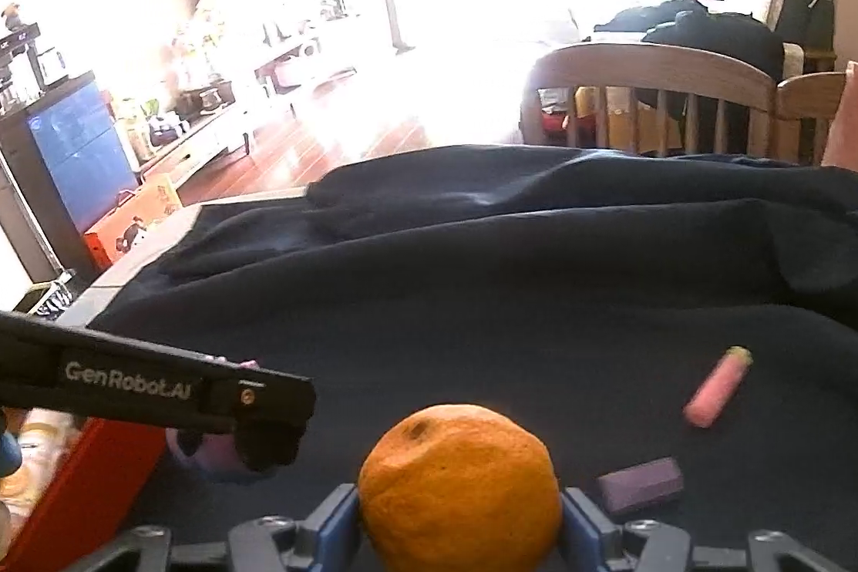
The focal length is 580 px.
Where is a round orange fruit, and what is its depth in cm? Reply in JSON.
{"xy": [459, 493], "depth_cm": 10.9}
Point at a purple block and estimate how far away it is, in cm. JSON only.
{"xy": [643, 483], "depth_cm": 26.9}
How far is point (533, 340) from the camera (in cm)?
36.6
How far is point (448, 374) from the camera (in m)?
0.360
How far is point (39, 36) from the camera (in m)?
1.653
